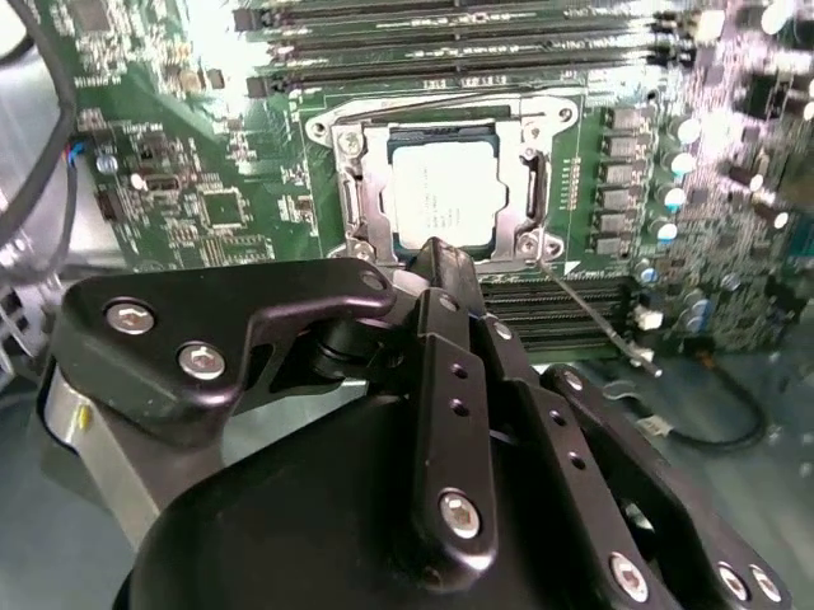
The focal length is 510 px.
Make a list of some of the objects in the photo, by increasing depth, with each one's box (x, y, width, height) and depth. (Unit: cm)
1. black cable: [0, 0, 76, 248], 16.5 cm
2. green motherboard: [33, 0, 781, 357], 19.8 cm
3. black cable: [0, 160, 78, 126], 24.0 cm

